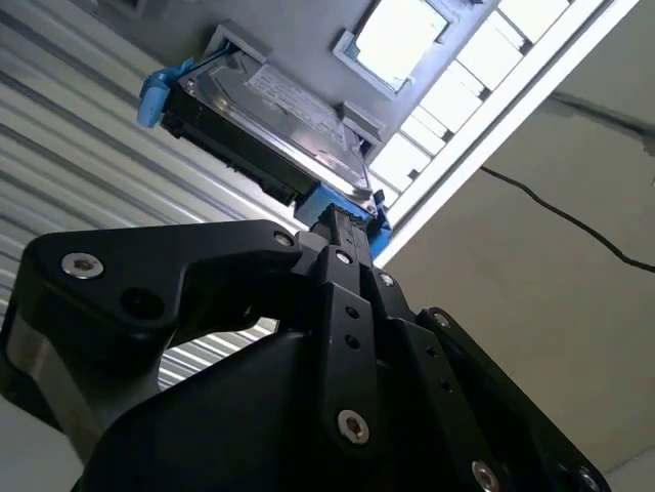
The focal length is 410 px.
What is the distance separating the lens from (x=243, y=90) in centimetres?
18.4

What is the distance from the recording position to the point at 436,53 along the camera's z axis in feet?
0.90

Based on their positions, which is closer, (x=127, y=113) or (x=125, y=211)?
(x=127, y=113)

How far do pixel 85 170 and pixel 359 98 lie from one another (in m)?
0.23

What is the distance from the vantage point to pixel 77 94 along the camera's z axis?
0.978 ft

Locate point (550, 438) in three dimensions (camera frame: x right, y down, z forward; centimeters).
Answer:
(4.8, 4.2, 8.7)

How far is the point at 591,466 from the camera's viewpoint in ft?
0.27

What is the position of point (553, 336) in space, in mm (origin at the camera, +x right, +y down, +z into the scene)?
(683, 278, 1207)

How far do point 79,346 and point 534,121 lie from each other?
0.92m

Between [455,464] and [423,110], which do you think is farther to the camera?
[423,110]

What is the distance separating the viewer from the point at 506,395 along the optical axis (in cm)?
9.5

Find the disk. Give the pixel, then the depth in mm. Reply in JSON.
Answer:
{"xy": [276, 122], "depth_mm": 180}

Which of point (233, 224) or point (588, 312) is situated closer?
point (233, 224)

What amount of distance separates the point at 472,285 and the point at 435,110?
857mm

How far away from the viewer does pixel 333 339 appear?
8.2 centimetres

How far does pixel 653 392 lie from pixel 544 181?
0.98 m

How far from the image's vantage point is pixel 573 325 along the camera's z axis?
3.872 ft

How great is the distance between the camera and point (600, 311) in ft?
3.74
